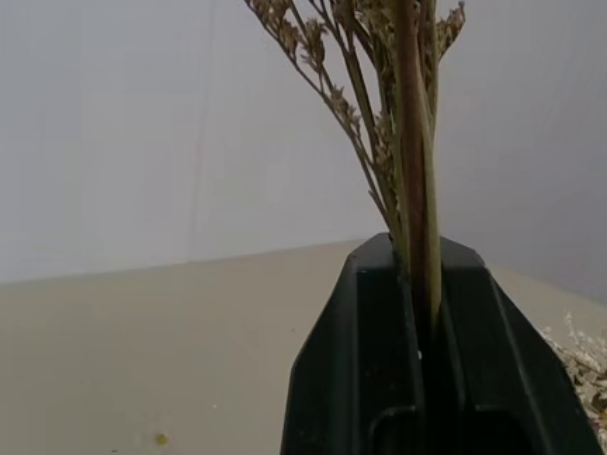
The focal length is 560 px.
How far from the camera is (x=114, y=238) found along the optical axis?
55.8 centimetres

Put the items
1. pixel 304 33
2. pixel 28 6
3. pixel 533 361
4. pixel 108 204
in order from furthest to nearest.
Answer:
pixel 108 204 > pixel 28 6 > pixel 304 33 > pixel 533 361

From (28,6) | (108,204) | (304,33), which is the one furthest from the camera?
(108,204)

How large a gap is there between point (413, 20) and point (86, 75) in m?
0.482

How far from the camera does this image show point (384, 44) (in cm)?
7.9

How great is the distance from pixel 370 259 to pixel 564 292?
0.731m

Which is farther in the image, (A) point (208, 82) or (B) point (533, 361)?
(A) point (208, 82)

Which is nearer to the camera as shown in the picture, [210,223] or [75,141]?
[75,141]

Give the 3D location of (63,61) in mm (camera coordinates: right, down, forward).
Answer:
(-203, -142, 484)

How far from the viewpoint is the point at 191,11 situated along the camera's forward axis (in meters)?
0.541

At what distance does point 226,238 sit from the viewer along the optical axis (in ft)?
2.125

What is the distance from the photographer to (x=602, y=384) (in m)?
0.324

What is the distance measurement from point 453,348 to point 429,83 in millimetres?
37

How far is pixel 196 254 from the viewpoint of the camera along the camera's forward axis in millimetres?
626

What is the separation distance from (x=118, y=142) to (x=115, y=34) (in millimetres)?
98

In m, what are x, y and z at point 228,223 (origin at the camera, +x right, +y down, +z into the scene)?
(-0.084, -0.004, 0.643)

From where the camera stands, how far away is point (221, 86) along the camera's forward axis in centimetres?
58.6

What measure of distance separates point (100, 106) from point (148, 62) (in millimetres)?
61

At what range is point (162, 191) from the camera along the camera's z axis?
0.578 metres

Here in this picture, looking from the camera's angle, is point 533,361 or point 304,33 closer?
point 533,361

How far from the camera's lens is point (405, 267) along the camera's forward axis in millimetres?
75

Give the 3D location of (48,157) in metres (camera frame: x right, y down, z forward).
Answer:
(-0.220, -0.061, 0.497)

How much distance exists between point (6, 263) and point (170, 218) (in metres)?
0.156
